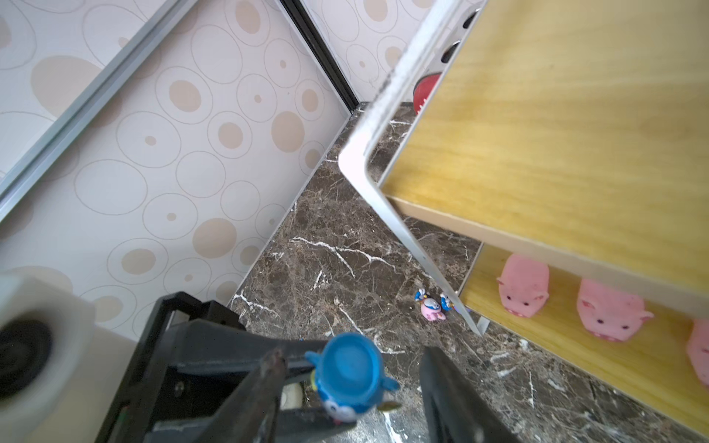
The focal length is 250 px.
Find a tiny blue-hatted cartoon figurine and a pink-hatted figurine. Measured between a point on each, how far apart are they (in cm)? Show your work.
Tiny blue-hatted cartoon figurine: at (351, 377), depth: about 9.2 cm
Pink-hatted figurine: at (431, 311), depth: about 36.4 cm
Difference in the image plane: about 13.5 cm
Depth difference = 36.4 - 9.2 = 27.2 cm
Distance = sqrt(difference in the image plane^2 + depth difference^2) = sqrt(13.5^2 + 27.2^2) = 30.4 cm
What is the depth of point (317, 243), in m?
0.587
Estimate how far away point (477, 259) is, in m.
0.234
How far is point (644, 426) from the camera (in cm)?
24.2
